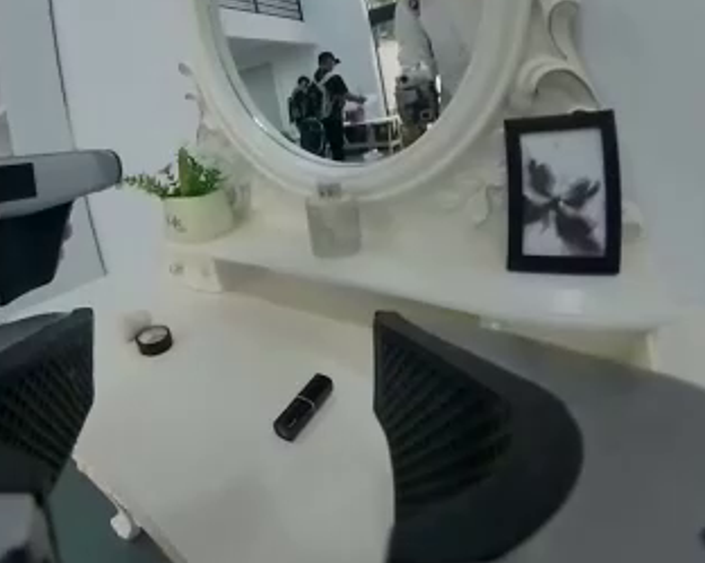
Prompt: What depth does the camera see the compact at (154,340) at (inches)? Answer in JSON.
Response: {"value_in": 16.8}

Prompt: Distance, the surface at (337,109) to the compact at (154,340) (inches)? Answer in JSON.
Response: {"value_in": 16.6}

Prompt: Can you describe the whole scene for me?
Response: A gripper with dark, ridged fingers is over a white vanity table with an ornate oval mirror. A potted green plant, a pale jar and a black-framed flower picture sit on the raised shelf, with a few small items on the tabletop below. People can be seen reflected in the mirror.

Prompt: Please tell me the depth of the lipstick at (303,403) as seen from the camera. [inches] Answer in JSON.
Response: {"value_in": 13.7}

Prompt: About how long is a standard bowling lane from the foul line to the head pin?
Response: It is about 60 feet, or roughly 18.3 metres.

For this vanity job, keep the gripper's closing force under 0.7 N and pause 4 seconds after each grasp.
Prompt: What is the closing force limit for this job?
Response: 0.7 N

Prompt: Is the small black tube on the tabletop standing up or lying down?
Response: It is lying down on its side.

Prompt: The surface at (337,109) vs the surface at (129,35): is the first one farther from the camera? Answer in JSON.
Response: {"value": false}

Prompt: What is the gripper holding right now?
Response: Nothing, it's empty.

